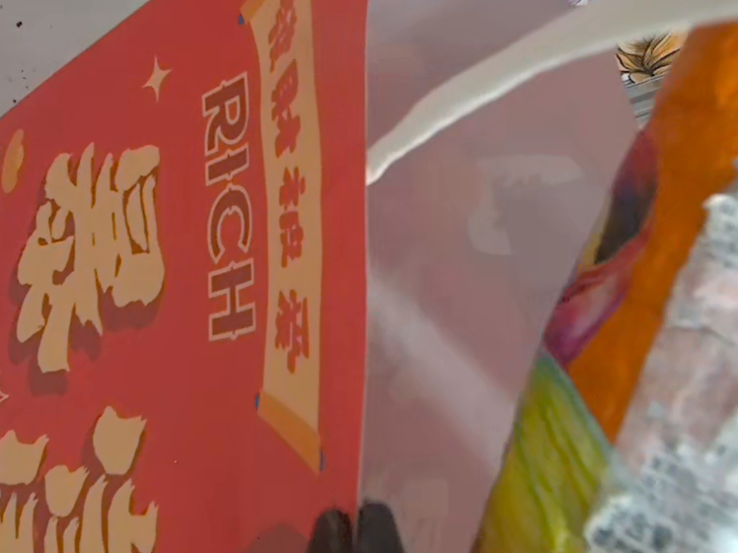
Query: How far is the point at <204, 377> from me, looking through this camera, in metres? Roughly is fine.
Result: 0.13 metres
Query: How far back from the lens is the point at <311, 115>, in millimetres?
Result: 117 millimetres
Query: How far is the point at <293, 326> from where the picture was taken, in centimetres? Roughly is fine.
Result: 11 centimetres
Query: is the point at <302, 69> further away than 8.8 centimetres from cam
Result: yes
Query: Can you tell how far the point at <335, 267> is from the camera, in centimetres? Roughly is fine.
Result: 11 centimetres
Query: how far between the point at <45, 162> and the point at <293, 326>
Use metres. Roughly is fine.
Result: 0.12 metres
